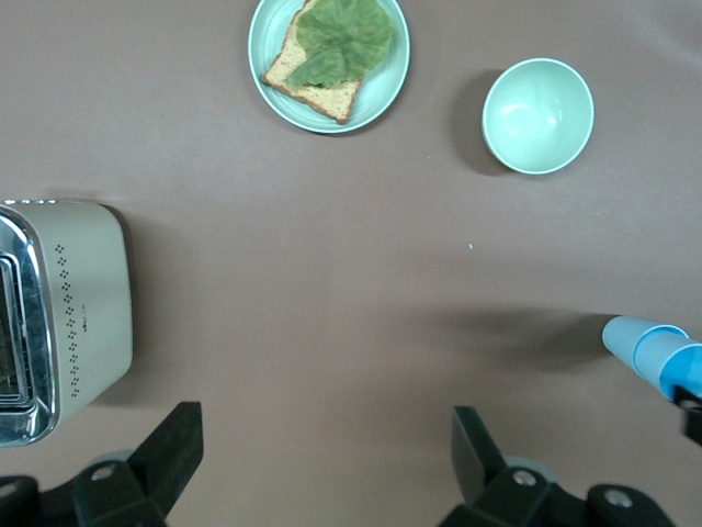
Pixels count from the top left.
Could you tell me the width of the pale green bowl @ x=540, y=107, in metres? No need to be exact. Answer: 0.13 metres.
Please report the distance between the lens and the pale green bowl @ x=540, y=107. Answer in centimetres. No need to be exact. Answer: 55 centimetres.
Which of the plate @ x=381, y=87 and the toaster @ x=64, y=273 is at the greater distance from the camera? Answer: The plate.
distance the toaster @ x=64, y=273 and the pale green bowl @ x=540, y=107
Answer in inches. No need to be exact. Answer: 23 inches.
